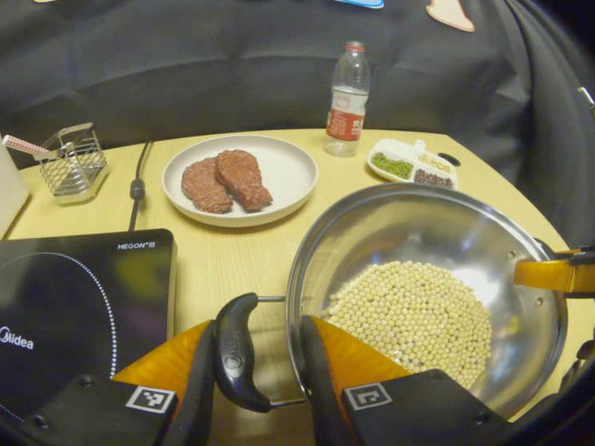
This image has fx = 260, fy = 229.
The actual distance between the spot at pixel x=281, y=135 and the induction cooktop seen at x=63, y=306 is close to twenty inches.
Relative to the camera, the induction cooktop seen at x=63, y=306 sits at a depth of five inches.
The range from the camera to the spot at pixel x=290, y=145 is sixteen inches.
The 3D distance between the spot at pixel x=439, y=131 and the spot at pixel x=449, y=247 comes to twenty-one inches.
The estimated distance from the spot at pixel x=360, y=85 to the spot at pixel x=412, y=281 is thirteen inches.
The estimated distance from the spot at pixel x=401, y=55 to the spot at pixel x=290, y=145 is sixteen inches.
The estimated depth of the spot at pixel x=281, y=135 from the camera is twenty inches.
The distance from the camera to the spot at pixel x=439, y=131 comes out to twenty-four inches.
